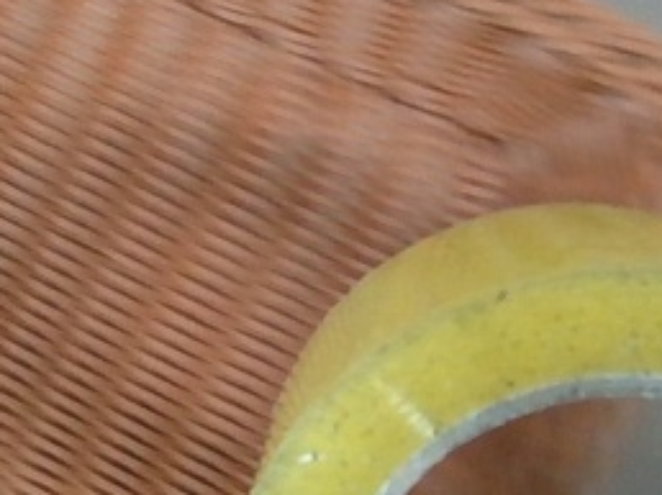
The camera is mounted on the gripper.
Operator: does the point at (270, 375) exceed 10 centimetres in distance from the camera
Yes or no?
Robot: yes
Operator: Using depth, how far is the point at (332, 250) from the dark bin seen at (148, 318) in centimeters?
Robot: no dark bin in view
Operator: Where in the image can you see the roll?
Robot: (555, 296)
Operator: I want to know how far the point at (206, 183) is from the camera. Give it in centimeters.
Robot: approx. 30.3 centimetres
